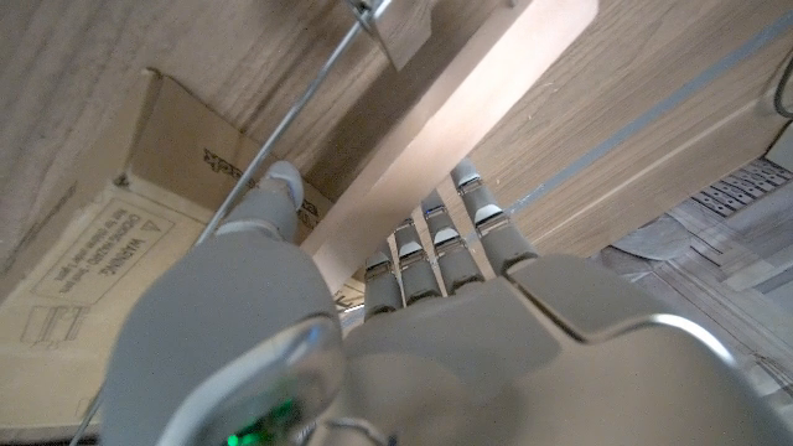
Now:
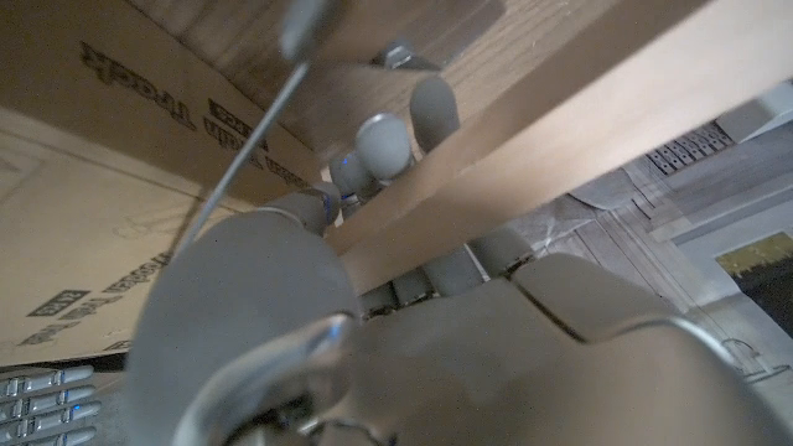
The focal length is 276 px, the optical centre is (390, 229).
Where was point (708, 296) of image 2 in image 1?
out of view
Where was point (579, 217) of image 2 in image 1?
[632, 271]
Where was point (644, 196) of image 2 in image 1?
[705, 241]
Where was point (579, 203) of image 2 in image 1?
[629, 256]
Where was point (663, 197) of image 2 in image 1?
[728, 241]
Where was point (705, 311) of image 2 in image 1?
out of view
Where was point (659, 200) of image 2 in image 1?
[725, 244]
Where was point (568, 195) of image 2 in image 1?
[612, 247]
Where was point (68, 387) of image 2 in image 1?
out of view
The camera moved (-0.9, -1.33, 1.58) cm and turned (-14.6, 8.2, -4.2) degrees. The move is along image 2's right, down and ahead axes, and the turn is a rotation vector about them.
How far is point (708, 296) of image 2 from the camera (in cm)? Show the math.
In image 1: out of view, so can't triangulate
Estimated depth ~ 35.6 cm
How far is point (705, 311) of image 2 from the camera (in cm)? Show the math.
In image 1: out of view, so can't triangulate
Estimated depth ~ 35.1 cm
